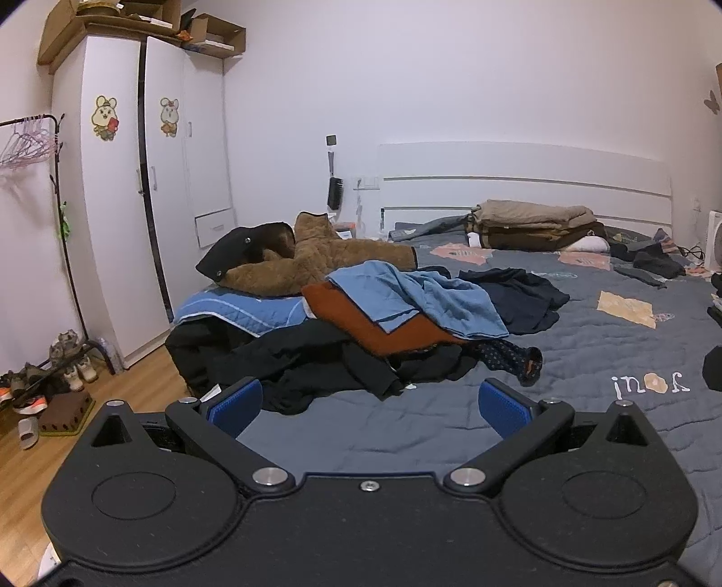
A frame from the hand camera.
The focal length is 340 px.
Query: Nearer to camera: pixel x=551, y=437, or pixel x=452, y=73? Use a full sentence.
Result: The nearer to the camera, of pixel x=551, y=437 and pixel x=452, y=73, is pixel x=551, y=437.
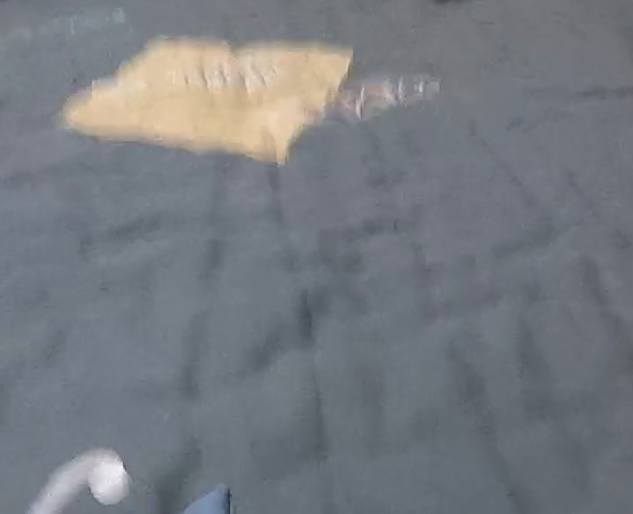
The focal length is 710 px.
Query: Nearer to camera: pixel x=478, y=11, or pixel x=389, y=92? Use a full sentence.
Result: The nearer to the camera, of pixel x=478, y=11 and pixel x=389, y=92, is pixel x=389, y=92.
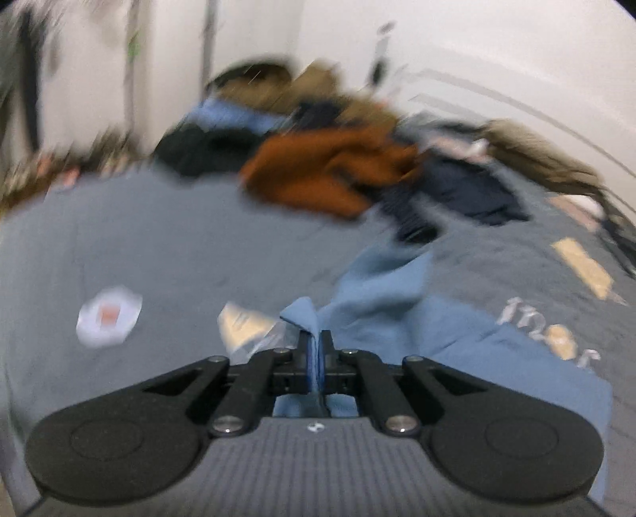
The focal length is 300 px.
Query: Nearer to camera: pixel x=107, y=255, or pixel x=124, y=105? Use a full sentence.
Result: The nearer to the camera, of pixel x=107, y=255 and pixel x=124, y=105, is pixel x=107, y=255.
